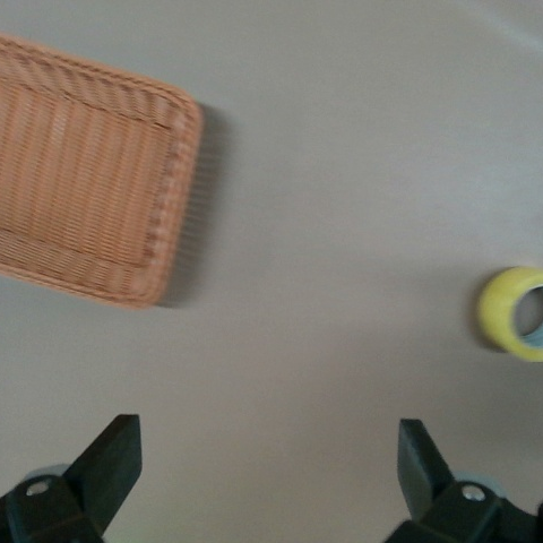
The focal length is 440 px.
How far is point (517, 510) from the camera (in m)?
0.108
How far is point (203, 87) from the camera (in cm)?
50.8
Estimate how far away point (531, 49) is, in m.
0.513
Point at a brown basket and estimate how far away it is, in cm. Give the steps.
Position in the image: (63, 155)
Opposite edges: (13, 275), (75, 57)
Span in pixels = √((75 − 13)² + (275 − 57)²) = 227 px
Physical span ≈ 24.0 cm
Distance from the camera = focal length × physical span ÷ span in pixels = 440 × 24.0 ÷ 227 = 46.5 cm
